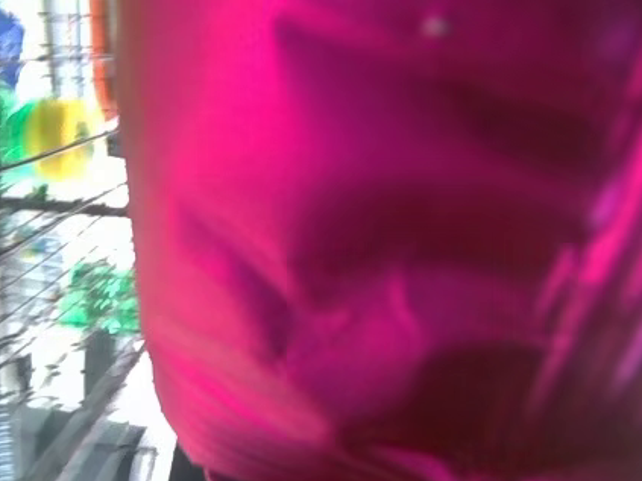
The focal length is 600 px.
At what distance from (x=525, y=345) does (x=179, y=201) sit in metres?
0.040

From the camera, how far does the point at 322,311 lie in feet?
0.215

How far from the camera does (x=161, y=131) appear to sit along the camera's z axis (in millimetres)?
63

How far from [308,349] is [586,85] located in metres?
0.039

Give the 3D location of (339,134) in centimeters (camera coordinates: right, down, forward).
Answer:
(0.2, -1.1, 6.1)

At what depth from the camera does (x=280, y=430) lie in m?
0.070

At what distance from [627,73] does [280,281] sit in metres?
0.040

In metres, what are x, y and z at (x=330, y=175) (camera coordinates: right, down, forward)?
(0.001, -0.007, 0.061)

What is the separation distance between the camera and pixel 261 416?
2.76 inches

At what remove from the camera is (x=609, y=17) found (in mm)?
58

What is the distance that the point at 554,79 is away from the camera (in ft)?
0.190

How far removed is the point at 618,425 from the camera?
0.066m

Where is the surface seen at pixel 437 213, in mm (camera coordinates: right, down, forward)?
(12, -3, 62)

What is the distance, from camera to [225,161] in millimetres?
62

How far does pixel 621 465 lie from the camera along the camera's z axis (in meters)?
0.067

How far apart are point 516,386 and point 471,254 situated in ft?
0.052
